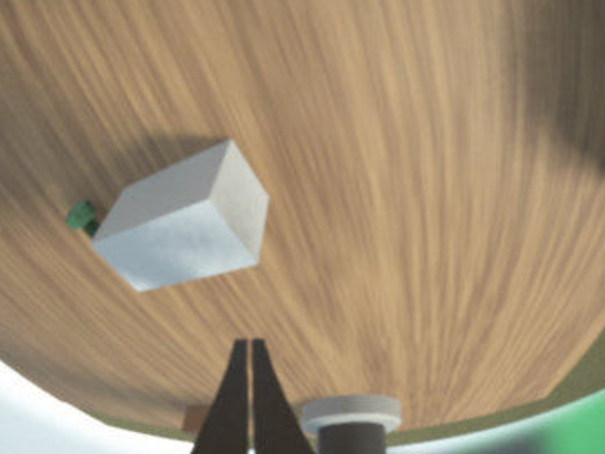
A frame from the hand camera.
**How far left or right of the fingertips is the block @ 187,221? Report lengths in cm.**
Laterally, the block @ 187,221 lies away from the gripper tips by 1.7 cm left.

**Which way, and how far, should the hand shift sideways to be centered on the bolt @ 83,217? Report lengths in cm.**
Compared with the fingertips, the bolt @ 83,217 sits off to the side by 6.8 cm left.

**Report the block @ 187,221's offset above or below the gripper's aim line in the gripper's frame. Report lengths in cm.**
In the tool frame, the up-or-down offset from the tool line to the block @ 187,221 is 3.8 cm up.

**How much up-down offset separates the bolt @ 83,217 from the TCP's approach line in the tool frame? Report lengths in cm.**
The gripper's vertical error to the bolt @ 83,217, expressed in its own frame, is 2.2 cm up.

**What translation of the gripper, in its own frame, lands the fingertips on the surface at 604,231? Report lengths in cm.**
The three-part move needed to put the fingertips on the surface at 604,231 is 17.6 cm right, 2.3 cm up and 1.6 cm forward.

